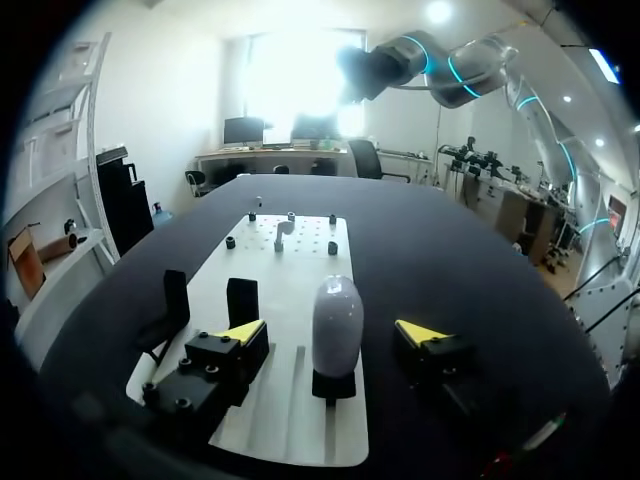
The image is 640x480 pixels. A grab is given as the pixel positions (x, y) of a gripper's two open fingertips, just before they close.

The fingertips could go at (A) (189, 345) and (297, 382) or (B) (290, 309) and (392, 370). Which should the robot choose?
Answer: B

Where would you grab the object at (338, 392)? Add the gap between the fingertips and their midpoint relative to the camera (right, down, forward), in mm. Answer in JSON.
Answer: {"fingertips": [[289, 348], [379, 349]], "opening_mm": 46, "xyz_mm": [3, 53, 97]}

